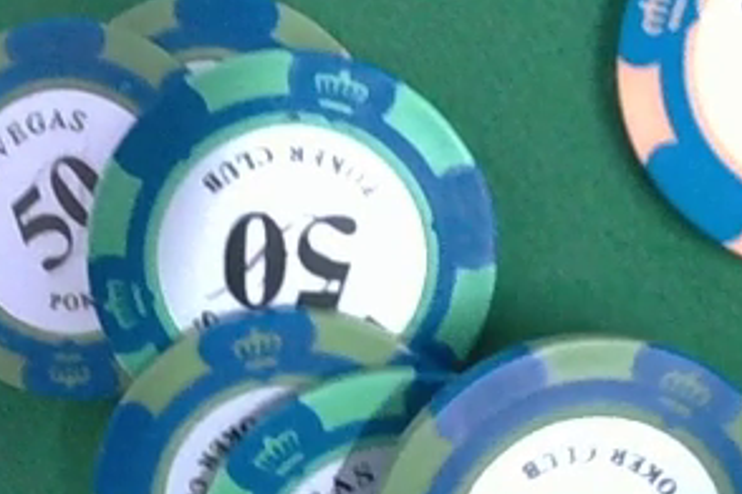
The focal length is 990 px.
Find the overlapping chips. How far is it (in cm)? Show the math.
Pixel: (311, 215)
Edge pixels: (88, 220), (488, 193)
Size in the image = √((488 − 88)² + (220 − 193)²) = 401 px
Real size ≈ 3.9 cm
Depth = focal length × real size ÷ size in the image = 990 × 3.9 ÷ 401 = 9.6 cm
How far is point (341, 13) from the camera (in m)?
0.10
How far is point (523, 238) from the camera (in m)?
0.10
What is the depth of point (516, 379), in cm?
8.4
